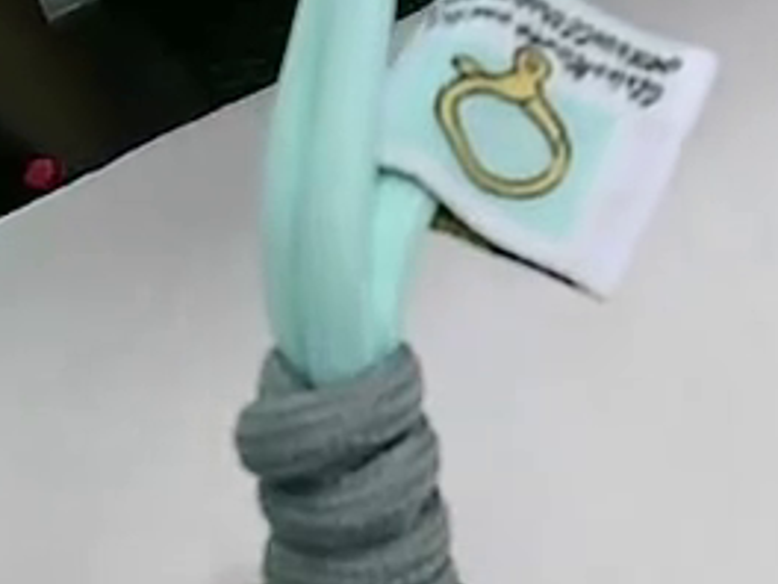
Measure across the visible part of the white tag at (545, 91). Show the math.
True size: about 2.4 cm
Endpoints: (479, 232), (586, 5)
Size in pixels = sqrt((586 - 479)^2 + (232 - 5)^2) = 251 px
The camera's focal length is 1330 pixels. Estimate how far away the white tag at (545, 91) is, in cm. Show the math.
Depth = focal length * true size / size in pixels = 1330 * 2.4 / 251 = 12.7 cm
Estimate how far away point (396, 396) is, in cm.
11.4
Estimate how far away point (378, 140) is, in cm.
11.5
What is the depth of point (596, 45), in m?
0.12
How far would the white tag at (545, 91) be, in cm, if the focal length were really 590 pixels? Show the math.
Depth = focal length * true size / size in pixels = 590 * 2.4 / 251 = 5.6 cm
